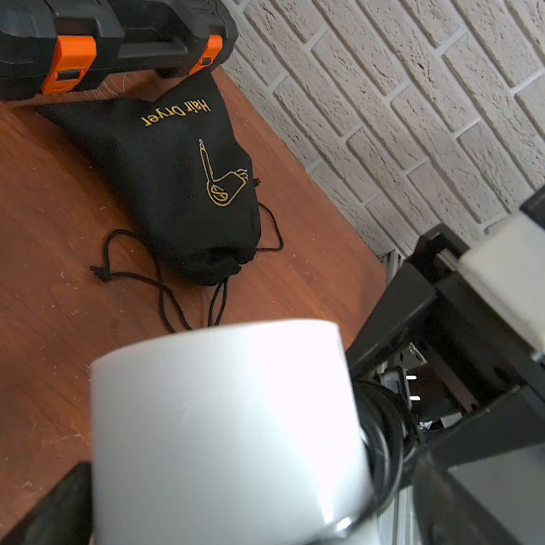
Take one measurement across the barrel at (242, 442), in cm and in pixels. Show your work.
Actual size ≈ 5.6 cm
Opposite edges: (94, 469), (359, 422)
Size in pixels = √((359 − 94)² + (469 − 422)²) = 269 px
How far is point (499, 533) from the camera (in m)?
0.069
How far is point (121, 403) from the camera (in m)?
0.074
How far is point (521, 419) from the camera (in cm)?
15.7
